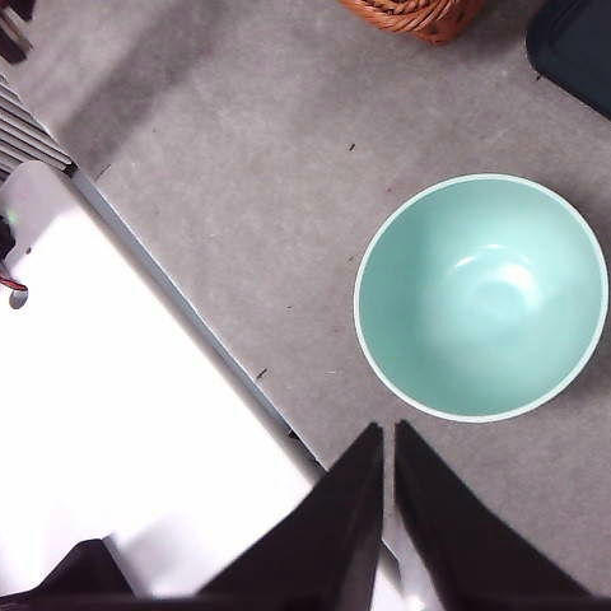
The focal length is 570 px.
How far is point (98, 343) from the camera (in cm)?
40.9
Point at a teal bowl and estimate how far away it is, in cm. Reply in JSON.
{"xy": [481, 297], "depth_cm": 32.1}
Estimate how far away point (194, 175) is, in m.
0.419
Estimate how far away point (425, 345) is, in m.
0.319
